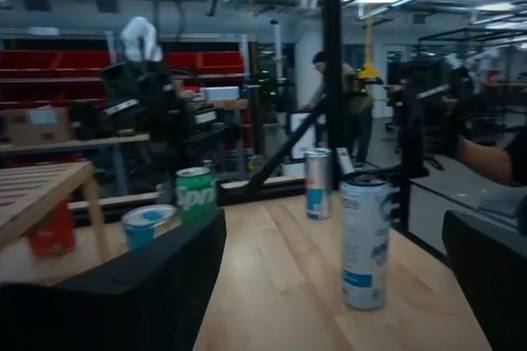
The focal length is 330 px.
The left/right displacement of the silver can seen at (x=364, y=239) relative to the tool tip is 0.047m to the right.
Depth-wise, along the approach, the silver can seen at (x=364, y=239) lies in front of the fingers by 0.224m.
